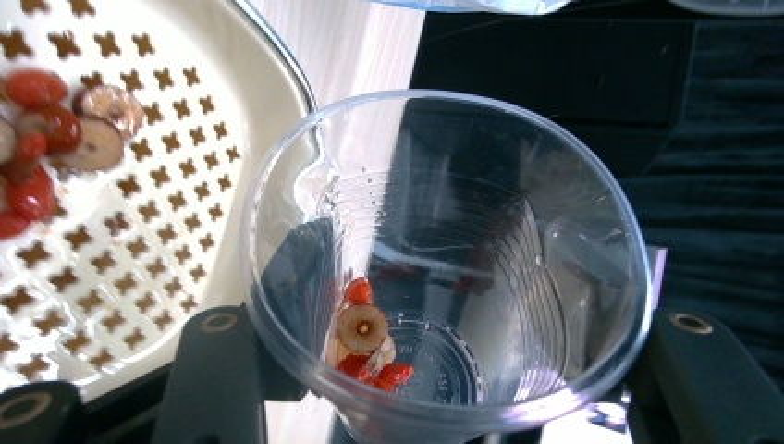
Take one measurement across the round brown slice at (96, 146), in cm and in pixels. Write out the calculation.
Actual size ≈ 1.5 cm
Opposite edges: (84, 168), (110, 122)
Size in the image = √((110 − 84)² + (168 − 122)²) = 53 px
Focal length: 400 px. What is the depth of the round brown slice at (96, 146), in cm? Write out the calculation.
Distance = focal length × actual size / size in the image = 400 × 1.5 / 53 = 11.3 cm
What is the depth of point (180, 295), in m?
0.153
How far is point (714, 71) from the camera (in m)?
1.701
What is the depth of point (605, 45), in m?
1.402
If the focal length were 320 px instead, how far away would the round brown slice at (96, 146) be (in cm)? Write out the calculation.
Distance = focal length × actual size / size in the image = 320 × 1.5 / 53 = 9.1 cm
